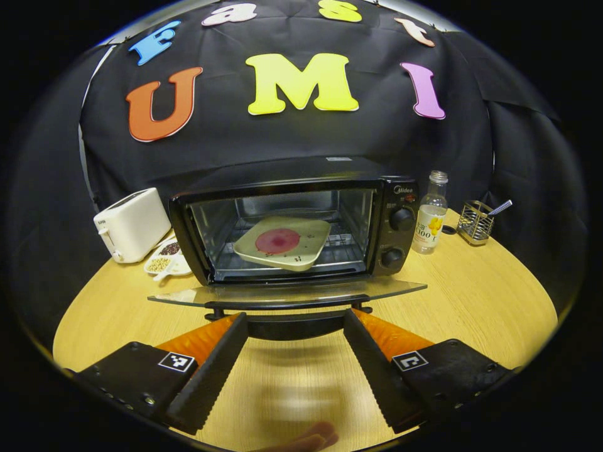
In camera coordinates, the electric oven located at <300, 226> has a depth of 38 centimetres.
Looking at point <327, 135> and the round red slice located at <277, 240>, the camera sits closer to the round red slice located at <277, 240>.
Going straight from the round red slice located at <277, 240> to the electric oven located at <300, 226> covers 6 centimetres.
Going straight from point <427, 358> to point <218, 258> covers 32 centimetres.
